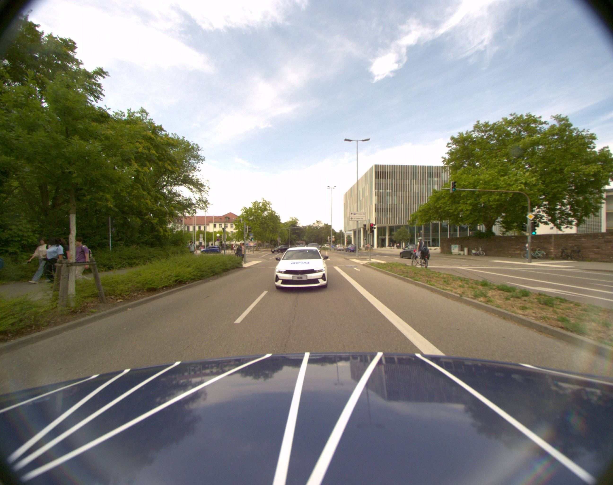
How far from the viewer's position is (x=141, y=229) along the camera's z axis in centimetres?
1630

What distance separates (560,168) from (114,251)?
3728 cm

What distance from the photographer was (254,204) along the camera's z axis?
50435 mm

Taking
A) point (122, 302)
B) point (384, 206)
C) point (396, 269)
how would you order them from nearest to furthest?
1. point (122, 302)
2. point (396, 269)
3. point (384, 206)

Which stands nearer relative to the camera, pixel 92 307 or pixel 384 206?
pixel 92 307

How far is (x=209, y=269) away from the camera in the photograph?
974 cm

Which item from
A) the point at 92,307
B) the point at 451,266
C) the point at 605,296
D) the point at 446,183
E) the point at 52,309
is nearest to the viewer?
the point at 52,309

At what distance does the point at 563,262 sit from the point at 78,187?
94.9ft

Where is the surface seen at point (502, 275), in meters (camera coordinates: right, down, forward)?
(9.96, 1.55, 11.03)

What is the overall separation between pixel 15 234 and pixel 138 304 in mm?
7634

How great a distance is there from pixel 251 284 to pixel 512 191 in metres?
22.3

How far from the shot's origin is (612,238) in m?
15.7

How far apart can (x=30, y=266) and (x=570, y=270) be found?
27361 mm

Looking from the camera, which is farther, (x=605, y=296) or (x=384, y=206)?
(x=384, y=206)

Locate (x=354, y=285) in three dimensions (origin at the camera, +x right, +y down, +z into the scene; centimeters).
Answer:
(180, 156, 834)

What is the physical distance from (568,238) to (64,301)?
99.4 ft

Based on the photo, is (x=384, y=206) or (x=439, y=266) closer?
(x=439, y=266)

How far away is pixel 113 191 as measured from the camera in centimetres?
498

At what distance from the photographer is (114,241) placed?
1338 centimetres

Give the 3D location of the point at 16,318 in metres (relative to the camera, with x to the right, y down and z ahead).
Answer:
(-4.98, 1.26, 3.68)

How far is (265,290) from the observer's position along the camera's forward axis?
7868 millimetres

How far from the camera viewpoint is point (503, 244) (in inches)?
920

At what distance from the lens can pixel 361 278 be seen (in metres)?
9.92
